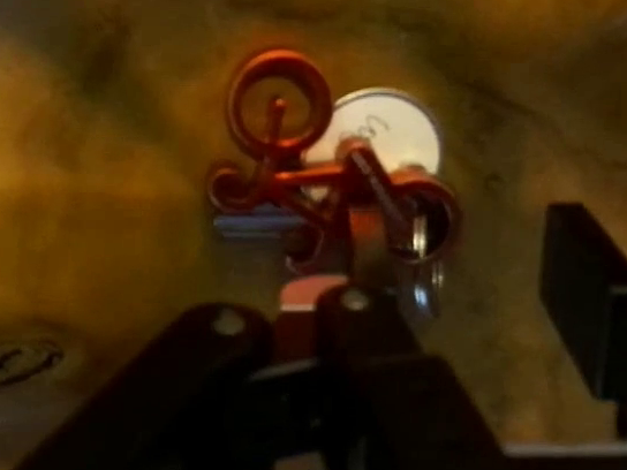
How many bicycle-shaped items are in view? There is one bicycle-shaped item.
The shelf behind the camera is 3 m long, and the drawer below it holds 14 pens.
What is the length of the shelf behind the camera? The shelf is 3 m long.
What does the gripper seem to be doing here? Picking up or holding a small trinket
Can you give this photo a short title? Bicycle trinket near a gripper
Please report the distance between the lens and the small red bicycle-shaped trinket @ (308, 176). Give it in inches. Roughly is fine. 7 inches
